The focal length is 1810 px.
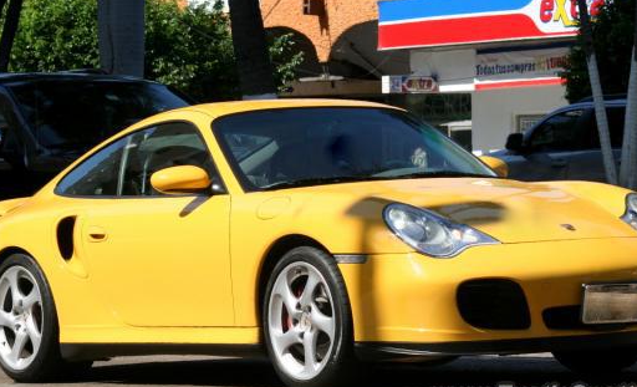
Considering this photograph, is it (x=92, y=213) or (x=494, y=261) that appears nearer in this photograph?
(x=494, y=261)

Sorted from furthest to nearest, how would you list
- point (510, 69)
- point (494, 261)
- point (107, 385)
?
point (510, 69) > point (107, 385) > point (494, 261)

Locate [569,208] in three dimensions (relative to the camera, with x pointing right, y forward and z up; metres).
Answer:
(1.12, 8.09, -0.07)

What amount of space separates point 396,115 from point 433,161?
18.8 inches

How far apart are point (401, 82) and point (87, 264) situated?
3509 centimetres

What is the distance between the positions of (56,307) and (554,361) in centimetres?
266

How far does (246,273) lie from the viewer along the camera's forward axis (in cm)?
818

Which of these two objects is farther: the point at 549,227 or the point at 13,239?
the point at 13,239

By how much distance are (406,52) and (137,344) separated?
123 feet

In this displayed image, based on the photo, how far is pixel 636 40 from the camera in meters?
17.8

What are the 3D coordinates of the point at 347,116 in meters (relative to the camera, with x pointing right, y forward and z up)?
(0.14, 8.95, 0.38)

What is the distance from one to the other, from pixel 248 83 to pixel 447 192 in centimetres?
1075

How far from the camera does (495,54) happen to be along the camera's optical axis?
4240 cm

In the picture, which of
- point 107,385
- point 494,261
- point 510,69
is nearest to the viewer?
point 494,261

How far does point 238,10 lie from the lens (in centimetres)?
1855

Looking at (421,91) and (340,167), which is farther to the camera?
(421,91)

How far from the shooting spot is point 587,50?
18834 mm

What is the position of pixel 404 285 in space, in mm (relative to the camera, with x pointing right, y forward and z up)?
(361, 7534, -384)

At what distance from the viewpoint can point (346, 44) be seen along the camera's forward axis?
1954 inches

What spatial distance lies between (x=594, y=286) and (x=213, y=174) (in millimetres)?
2010

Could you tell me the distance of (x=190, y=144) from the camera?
29.4 feet

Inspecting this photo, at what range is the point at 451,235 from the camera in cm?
762

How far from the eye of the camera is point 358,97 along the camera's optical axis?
5120 centimetres
